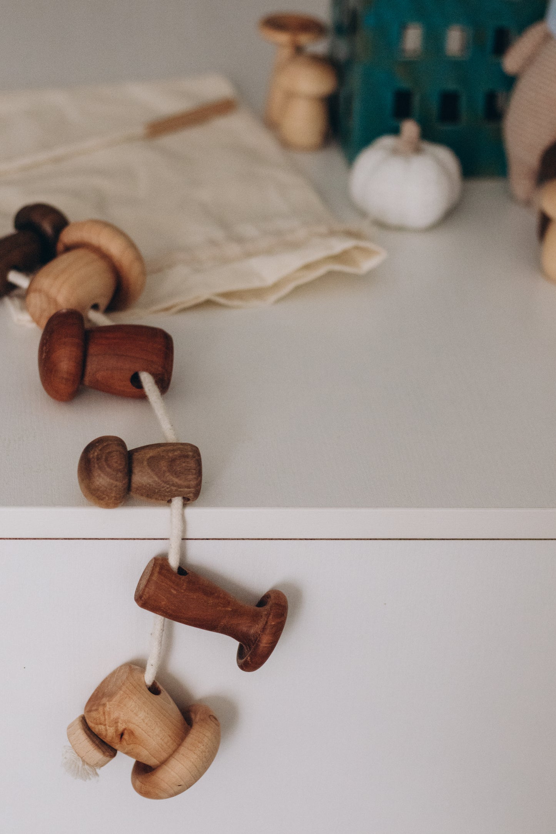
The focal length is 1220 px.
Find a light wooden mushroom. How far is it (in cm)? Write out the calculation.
Position in the image: (146, 733)
Edges: (86, 705), (211, 763)
Size in the image = √((211 − 86)² + (763 − 705)²) = 138 px
Actual size ≈ 5.5 cm
Distance from the camera = focal length × actual size / size in the image = 1220 × 5.5 / 138 = 48.6 cm
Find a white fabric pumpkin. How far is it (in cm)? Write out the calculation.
Position in the image: (406, 179)
Edges: (349, 177), (461, 182)
Size in the image = √((461 − 349)² + (182 − 177)²) = 112 px
Actual size ≈ 6.1 cm
Distance from the camera = focal length × actual size / size in the image = 1220 × 6.1 / 112 = 66.4 cm
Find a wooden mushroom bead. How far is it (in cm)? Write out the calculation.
Position in the image: (213, 609)
Edges: (140, 578), (278, 638)
Size in the image = √((278 − 140)² + (638 − 578)²) = 150 px
Actual size ≈ 5.8 cm
Distance from the camera = focal length × actual size / size in the image = 1220 × 5.8 / 150 = 47.2 cm
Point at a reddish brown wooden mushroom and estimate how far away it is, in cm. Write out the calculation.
Position in the image: (102, 357)
Edges: (38, 355), (172, 359)
Size in the image = √((172 − 38)² + (359 − 355)²) = 134 px
Actual size ≈ 5.4 cm
Distance from the camera = focal length × actual size / size in the image = 1220 × 5.4 / 134 = 49.2 cm
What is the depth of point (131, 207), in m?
0.670
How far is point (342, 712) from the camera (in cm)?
52.5
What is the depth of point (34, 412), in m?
0.506
